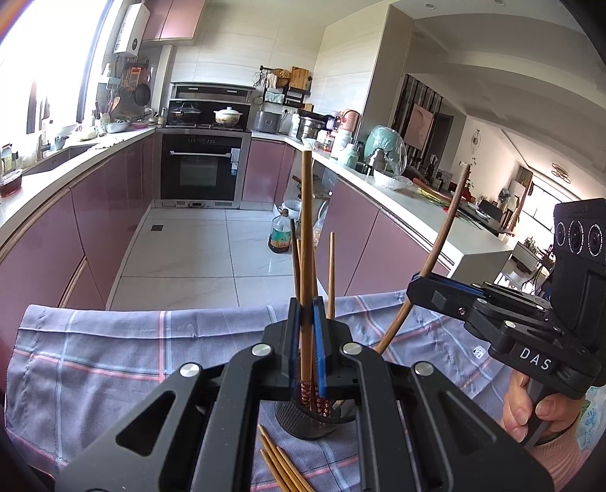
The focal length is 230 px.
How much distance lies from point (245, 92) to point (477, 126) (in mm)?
4410

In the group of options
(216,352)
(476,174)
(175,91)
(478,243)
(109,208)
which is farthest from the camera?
(476,174)

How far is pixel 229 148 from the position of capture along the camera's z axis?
1.892 meters

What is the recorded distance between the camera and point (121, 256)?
115.1cm

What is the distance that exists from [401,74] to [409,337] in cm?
186.5

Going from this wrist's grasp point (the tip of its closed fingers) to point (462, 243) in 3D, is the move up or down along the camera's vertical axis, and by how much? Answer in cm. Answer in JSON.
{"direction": "up", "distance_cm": 3.8}

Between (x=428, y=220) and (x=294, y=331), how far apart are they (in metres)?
0.798

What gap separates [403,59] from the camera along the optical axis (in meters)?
1.267

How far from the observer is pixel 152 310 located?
104.2 centimetres

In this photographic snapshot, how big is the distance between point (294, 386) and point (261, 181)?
7.432ft

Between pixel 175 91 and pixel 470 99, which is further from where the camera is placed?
pixel 470 99

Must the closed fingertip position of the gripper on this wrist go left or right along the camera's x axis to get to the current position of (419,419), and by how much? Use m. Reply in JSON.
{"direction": "right", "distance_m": 0.035}

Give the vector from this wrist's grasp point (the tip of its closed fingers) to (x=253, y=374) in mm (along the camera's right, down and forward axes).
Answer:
(-17, 8, -63)

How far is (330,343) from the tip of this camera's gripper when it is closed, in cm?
4.8

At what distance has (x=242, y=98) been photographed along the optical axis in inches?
80.63

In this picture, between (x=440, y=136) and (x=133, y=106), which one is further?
(x=440, y=136)

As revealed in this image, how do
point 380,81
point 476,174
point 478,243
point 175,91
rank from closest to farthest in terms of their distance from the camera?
point 478,243
point 380,81
point 175,91
point 476,174

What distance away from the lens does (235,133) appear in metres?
1.835

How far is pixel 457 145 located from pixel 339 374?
4964 mm

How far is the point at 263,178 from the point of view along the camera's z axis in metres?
2.175

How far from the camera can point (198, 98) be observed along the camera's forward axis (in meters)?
1.876

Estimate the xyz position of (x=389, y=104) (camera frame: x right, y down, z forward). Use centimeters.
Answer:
(64.8, -107.6, 147.1)

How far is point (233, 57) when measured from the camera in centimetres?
178.7

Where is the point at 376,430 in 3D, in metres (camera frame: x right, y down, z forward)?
(0.018, 0.048, 0.044)

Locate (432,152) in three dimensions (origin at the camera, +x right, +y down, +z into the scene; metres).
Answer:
(2.250, -1.636, 3.451)

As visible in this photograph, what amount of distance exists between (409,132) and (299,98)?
182.9cm

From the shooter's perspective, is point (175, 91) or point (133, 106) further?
point (175, 91)
